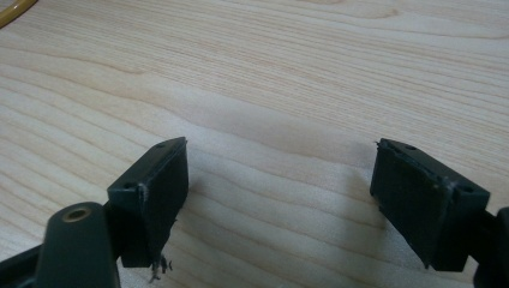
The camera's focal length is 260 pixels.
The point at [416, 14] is 0.0 cm above the work surface.
